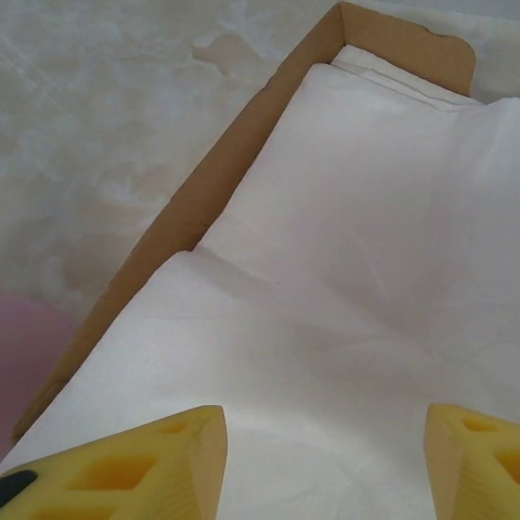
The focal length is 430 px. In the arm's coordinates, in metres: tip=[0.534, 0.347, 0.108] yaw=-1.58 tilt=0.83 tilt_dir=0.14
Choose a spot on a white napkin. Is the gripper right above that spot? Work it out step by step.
White napkin: pixel (411, 254)
Going straight down, the gripper lands at: (347, 425)
Gap right in the image ≈ 0.023 m
Gap up in the image ≈ 0.057 m
Image right, in the arm's axes = (cos(yaw), sin(yaw)) = (cos(-1.58), sin(-1.58)) = (-0.009, -1.000)
Image up, in the arm's axes = (-sin(yaw), cos(yaw)) = (1.000, -0.009)
Move = gap right × image right + gap up × image up = 0.023 × (-0.009, -1.000) + 0.057 × (1.000, -0.009) = (0.057, -0.024) m
Target = tip + move = (0.534, 0.347) + (0.057, -0.024) = (0.591, 0.323) m
Length of the move = √(0.057² + (-0.024)²) = 0.062 m
Lined up (within 0.02 m)? 0.062 ≥ 0.02, so no
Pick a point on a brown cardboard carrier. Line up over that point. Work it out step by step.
Brown cardboard carrier: pixel (442, 60)
Going straight down, the gripper lands at: (347, 425)
Gap right in the image ≈ 0.044 m
Gap up in the image ≈ 0.141 m
Image right, in the arm's axes = (cos(yaw), sin(yaw)) = (cos(-1.58), sin(-1.58)) = (-0.009, -1.000)
Image up, in the arm's axes = (-sin(yaw), cos(yaw)) = (1.000, -0.009)
Move = gap right × image right + gap up × image up = 0.044 × (-0.009, -1.000) + 0.141 × (1.000, -0.009) = (0.141, -0.045) m
Target = tip + move = (0.534, 0.347) + (0.141, -0.045) = (0.675, 0.302) m
Length of the move = √(0.141² + (-0.045)²) = 0.148 m
Lined up to begin with (within 0.02 m)? 0.148 ≥ 0.02, so no
